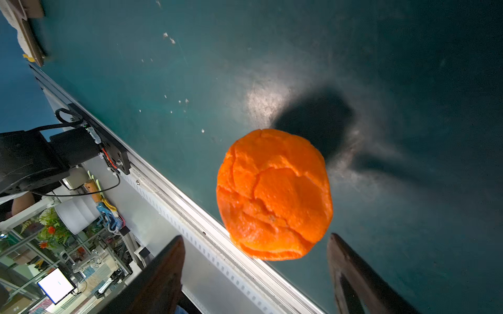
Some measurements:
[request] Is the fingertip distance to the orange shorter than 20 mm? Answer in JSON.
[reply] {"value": false}
